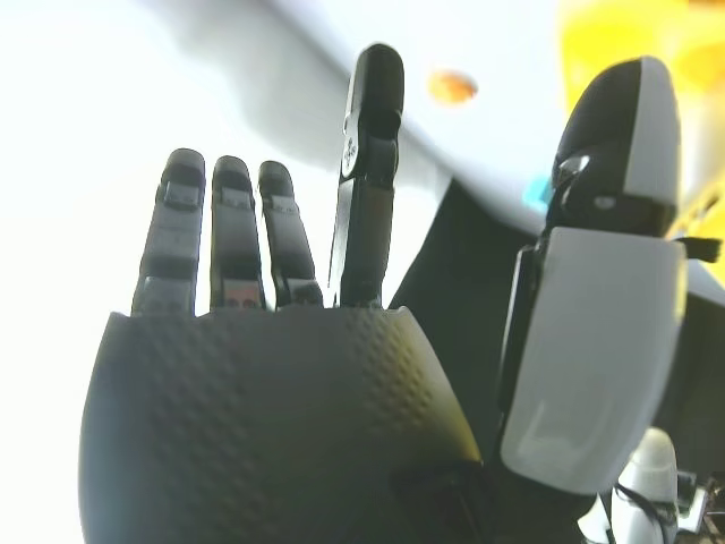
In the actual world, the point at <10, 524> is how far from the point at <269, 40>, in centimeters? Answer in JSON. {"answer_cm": 46.3}
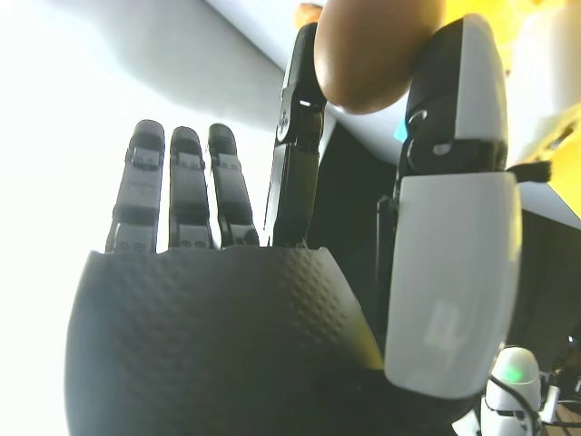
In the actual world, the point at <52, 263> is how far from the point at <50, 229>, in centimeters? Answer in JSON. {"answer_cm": 3.5}
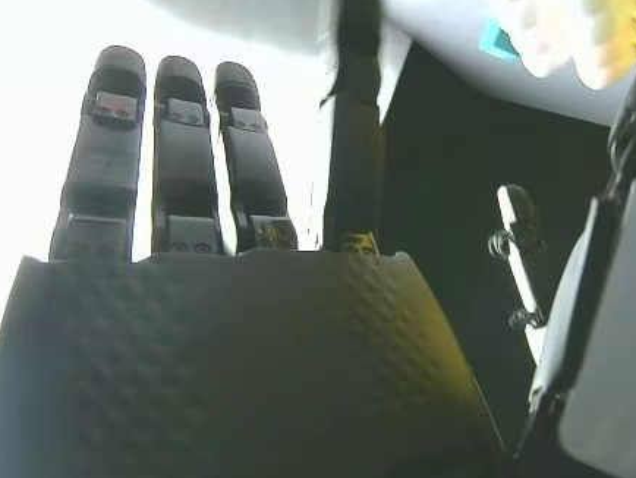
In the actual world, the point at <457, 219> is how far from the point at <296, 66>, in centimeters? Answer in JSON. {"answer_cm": 46.1}
